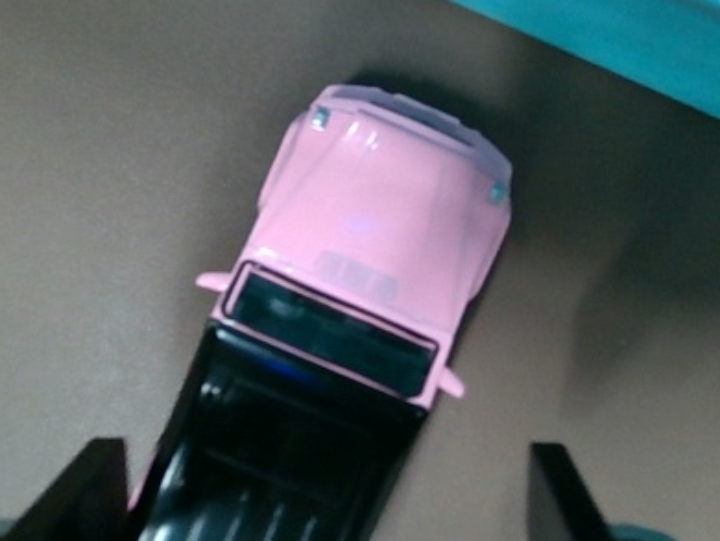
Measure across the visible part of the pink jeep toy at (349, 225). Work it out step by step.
Physical size ≈ 4.9 cm
Opposite edges: (263, 190), (483, 281)
Apparent size = √((483 - 263)² + (281 - 190)²) = 238 px
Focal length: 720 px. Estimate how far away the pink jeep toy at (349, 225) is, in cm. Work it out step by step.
Depth = focal length · physical size / apparent size = 720 · 4.9 / 238 = 14.8 cm
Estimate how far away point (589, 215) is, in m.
0.173
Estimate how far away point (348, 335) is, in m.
0.136
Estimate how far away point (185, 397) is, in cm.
13.5
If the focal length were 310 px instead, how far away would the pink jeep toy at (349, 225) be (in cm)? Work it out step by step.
Depth = focal length · physical size / apparent size = 310 · 4.9 / 238 = 6.4 cm
